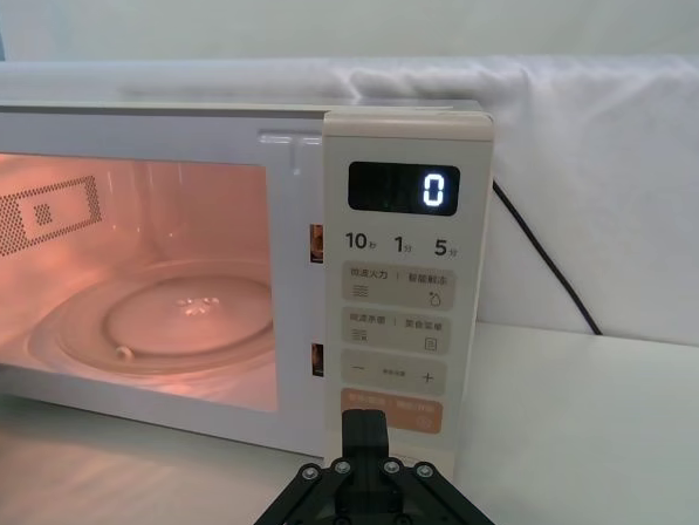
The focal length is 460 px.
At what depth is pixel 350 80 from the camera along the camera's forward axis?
493 millimetres

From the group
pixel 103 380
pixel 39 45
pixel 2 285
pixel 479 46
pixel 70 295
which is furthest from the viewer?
pixel 39 45

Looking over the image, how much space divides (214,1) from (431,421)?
0.631m

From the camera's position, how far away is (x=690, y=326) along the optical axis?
1.656 ft

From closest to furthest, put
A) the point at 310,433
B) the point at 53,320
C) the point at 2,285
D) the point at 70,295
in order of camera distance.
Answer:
the point at 310,433 < the point at 2,285 < the point at 53,320 < the point at 70,295

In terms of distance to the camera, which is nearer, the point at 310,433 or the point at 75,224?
the point at 310,433

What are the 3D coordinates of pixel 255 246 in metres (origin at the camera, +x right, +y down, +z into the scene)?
(-0.118, -0.020, 0.576)

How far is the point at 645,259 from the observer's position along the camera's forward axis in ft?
1.611

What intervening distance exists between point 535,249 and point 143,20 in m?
0.638

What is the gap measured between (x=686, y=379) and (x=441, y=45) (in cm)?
45.7

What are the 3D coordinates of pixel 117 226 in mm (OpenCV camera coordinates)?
(-285, -44, 558)

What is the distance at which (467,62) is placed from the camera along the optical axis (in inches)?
18.43

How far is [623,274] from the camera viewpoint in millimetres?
503

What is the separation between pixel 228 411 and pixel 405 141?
0.229 metres

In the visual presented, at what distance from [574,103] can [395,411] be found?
1.197ft

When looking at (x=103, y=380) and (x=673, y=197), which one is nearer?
(x=103, y=380)

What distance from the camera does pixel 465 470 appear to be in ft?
1.135

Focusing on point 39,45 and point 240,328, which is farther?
point 39,45

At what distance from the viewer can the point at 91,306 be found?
18.21 inches

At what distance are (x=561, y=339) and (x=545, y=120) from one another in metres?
0.241

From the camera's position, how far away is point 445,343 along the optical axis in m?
0.245

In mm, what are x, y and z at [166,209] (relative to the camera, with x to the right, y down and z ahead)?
(-237, -69, 592)

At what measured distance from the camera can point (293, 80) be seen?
509mm
